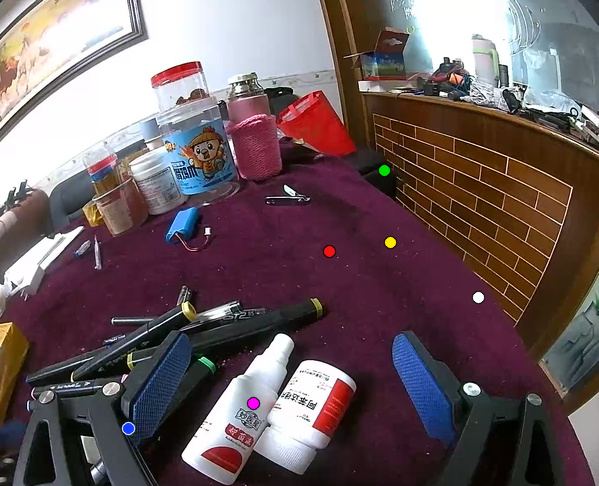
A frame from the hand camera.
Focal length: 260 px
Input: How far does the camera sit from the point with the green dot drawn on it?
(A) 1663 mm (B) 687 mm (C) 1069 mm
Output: C
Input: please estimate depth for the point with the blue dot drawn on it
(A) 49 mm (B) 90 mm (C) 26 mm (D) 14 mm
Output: A
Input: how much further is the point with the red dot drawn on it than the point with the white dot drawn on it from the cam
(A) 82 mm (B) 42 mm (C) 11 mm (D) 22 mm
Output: A
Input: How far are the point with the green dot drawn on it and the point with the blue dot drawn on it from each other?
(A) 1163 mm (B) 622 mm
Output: A
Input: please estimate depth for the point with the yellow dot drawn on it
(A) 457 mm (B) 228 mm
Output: B
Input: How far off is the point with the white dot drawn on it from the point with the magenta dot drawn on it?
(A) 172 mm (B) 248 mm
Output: A
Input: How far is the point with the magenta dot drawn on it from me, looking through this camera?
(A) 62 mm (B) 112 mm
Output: B
